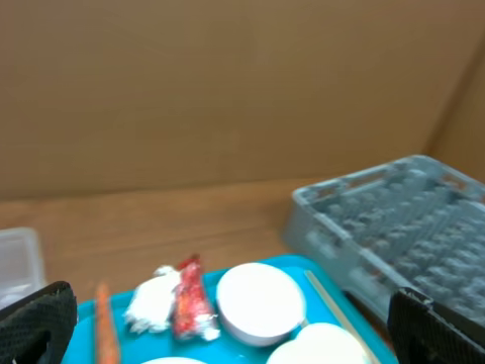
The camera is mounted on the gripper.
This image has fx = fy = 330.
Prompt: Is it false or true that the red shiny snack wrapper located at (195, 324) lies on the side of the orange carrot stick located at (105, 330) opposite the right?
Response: False.

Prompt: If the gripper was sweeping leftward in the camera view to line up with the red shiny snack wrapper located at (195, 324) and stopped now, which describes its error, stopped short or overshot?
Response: Stopped short.

